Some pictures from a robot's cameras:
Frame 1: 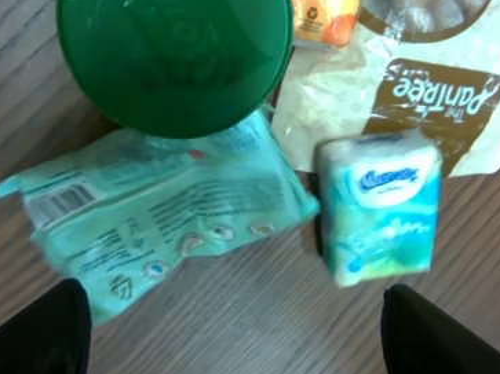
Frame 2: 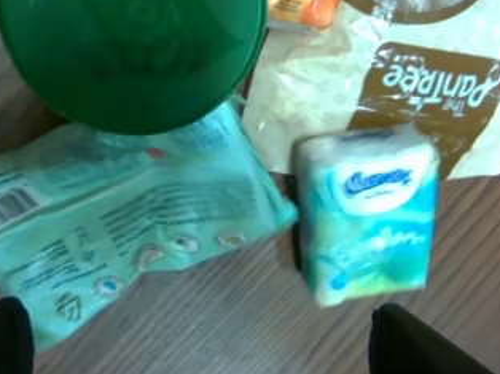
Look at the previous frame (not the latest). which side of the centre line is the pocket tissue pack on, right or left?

Right.

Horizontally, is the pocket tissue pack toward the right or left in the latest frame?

Right.

